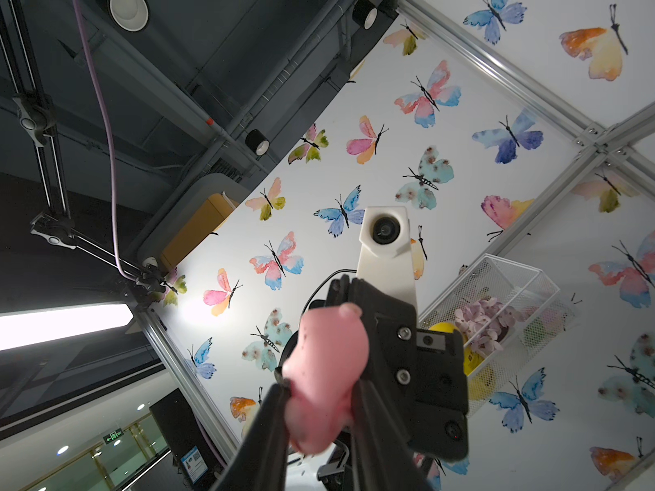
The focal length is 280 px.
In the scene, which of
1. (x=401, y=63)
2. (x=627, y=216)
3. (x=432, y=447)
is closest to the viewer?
(x=432, y=447)

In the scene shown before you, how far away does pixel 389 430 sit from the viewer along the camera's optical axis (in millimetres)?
73

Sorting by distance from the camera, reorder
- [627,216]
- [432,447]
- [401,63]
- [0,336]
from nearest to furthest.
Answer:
[432,447]
[0,336]
[627,216]
[401,63]

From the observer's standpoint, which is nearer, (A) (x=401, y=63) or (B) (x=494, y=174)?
(B) (x=494, y=174)

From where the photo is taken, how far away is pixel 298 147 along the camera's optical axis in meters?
0.775

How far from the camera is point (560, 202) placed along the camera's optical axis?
619 millimetres

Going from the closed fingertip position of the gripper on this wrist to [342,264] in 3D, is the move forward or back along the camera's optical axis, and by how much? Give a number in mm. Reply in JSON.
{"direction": "forward", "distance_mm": 622}

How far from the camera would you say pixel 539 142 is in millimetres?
633

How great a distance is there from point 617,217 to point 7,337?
46.40 inches

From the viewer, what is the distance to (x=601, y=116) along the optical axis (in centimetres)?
56.5

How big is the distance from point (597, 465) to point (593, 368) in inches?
6.71

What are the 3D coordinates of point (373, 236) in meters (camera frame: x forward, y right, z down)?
(0.191, 0.031, -0.006)

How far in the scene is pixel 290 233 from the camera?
752mm

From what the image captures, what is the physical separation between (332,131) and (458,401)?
719 millimetres

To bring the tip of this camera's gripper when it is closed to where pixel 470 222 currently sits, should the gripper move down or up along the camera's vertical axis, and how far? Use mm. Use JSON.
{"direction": "up", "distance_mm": 100}

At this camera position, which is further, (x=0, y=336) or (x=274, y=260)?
(x=274, y=260)

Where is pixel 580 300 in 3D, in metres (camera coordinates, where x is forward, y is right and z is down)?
(0.603, 0.526, 0.107)

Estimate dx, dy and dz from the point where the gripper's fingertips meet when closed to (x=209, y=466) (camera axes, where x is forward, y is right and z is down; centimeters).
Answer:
(63.4, -31.8, 50.8)

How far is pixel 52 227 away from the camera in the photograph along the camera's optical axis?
521 mm

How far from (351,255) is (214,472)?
659 millimetres

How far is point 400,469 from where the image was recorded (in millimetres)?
62

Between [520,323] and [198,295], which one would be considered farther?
[198,295]

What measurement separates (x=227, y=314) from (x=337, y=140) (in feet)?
1.752

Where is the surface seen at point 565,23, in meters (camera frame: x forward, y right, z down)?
(0.492, 0.409, -0.357)

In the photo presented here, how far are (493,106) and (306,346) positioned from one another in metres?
0.767

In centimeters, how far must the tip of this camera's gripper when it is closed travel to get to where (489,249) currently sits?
63.1

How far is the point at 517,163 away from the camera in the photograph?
643 mm
